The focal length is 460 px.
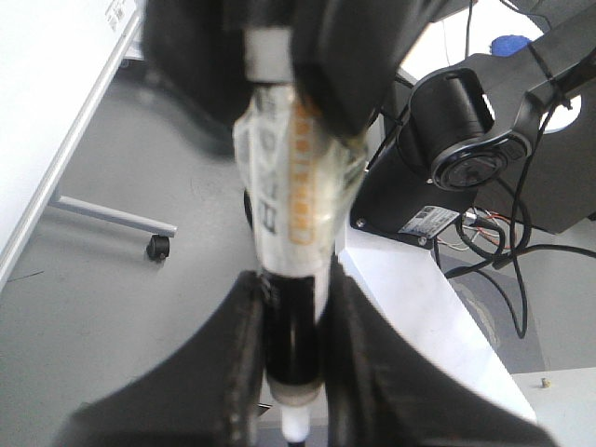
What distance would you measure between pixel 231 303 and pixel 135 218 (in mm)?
1092

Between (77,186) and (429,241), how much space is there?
1011 millimetres

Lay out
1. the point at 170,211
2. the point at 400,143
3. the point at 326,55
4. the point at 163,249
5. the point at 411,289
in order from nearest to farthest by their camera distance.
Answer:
the point at 326,55
the point at 400,143
the point at 411,289
the point at 163,249
the point at 170,211

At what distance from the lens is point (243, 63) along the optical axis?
7.7 cm

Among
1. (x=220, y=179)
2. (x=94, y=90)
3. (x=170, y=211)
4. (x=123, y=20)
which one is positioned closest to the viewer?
(x=94, y=90)

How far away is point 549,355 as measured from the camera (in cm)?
150.7

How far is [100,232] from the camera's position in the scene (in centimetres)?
114.7

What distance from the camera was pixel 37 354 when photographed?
941 millimetres

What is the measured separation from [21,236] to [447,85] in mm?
383

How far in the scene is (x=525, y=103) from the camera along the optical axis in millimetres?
340

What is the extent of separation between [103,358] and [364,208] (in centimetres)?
79.4

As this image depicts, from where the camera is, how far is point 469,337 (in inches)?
19.23

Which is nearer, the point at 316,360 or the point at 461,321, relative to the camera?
the point at 316,360

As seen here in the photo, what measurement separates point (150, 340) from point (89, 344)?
0.12m

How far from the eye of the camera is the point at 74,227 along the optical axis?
112.5 cm

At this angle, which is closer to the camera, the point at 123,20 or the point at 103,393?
the point at 123,20

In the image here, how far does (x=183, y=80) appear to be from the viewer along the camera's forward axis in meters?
0.07

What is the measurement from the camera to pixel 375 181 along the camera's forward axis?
0.44m

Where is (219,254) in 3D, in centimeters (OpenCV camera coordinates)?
(-21.7, 14.1, 124.4)

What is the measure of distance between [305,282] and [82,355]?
1.03 m

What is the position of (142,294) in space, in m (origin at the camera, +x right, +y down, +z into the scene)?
(-0.376, 0.220, 1.099)

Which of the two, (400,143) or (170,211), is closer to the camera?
(400,143)

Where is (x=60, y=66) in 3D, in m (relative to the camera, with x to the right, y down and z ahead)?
(-0.234, -0.134, 0.454)
